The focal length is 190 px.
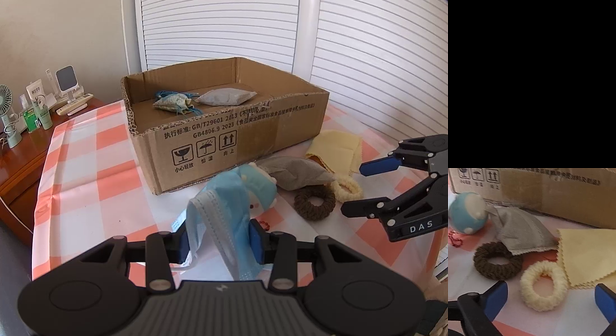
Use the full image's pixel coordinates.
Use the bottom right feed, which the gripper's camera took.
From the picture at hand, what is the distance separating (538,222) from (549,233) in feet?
0.057

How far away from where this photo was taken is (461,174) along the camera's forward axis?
0.241 metres

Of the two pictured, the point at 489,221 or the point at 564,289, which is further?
the point at 489,221

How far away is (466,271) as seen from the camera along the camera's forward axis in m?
0.185

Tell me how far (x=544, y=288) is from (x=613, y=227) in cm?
10.7

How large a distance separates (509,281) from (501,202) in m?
0.120

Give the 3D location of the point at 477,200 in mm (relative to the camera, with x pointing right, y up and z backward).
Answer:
(-60, 55, -199)

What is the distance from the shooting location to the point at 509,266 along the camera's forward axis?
172mm

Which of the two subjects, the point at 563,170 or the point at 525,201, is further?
the point at 525,201

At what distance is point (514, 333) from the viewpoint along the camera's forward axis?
0.477 feet

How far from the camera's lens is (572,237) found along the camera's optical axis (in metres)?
0.196

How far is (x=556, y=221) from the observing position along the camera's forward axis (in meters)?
0.233

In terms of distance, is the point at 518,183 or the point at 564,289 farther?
the point at 518,183

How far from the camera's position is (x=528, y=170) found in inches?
7.85

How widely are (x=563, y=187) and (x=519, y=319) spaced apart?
14.0 cm

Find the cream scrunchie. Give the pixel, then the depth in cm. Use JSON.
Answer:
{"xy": [544, 287], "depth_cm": 17.4}

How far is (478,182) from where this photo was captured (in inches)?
9.47

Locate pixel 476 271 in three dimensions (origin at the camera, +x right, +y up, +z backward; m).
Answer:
(-0.055, -0.020, -0.185)
